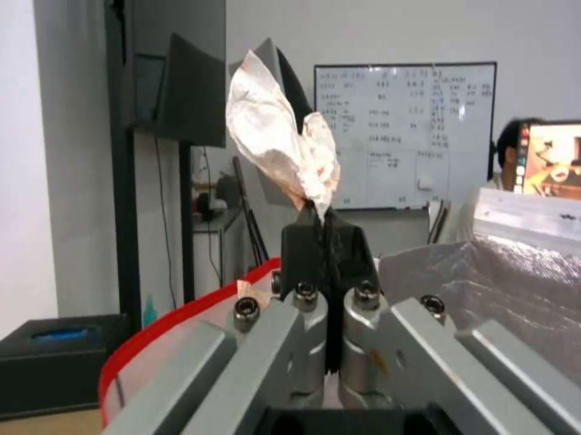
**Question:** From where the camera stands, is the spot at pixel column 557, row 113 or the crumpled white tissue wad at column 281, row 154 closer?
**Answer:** the crumpled white tissue wad at column 281, row 154

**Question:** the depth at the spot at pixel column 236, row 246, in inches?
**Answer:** 104.9 inches

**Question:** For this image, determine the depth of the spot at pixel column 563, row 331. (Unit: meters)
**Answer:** 0.188 meters

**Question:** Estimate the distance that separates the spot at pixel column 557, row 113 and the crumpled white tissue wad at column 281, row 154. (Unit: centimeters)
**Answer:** 375.9 centimeters

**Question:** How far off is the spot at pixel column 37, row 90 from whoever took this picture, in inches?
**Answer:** 23.9 inches

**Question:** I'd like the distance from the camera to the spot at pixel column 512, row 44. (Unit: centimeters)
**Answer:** 273.7 centimeters

